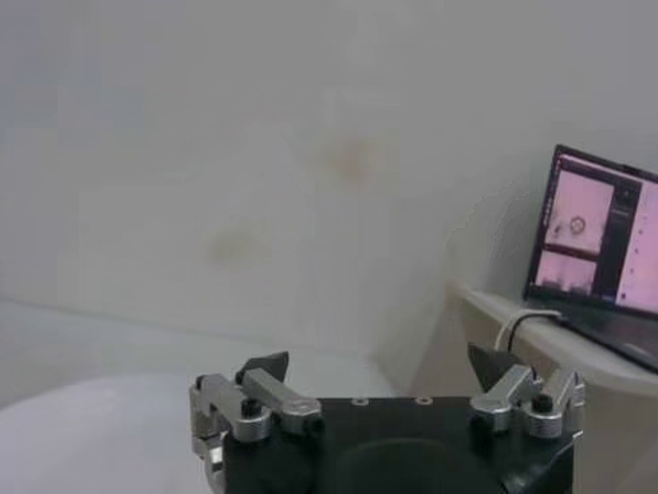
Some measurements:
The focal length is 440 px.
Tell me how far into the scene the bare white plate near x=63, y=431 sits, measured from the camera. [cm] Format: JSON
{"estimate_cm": 39.5}
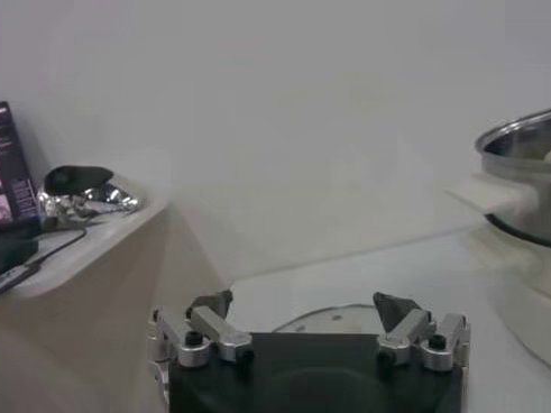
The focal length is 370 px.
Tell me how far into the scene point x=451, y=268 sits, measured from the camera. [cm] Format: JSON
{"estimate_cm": 57.8}
